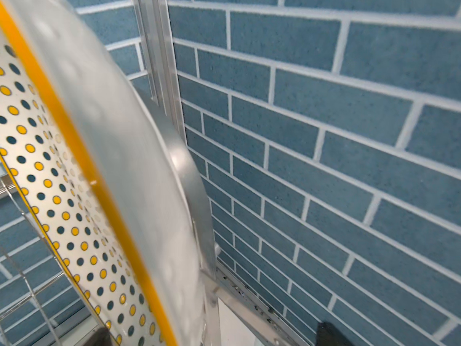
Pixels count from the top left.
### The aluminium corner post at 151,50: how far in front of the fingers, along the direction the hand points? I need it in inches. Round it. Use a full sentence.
In the gripper's forward direction, the gap from the tips to the aluminium corner post at 151,50 measures 14 in.

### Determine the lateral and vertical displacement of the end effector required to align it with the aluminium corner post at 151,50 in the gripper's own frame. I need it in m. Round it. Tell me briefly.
Go 0.09 m to the left and 0.09 m up.

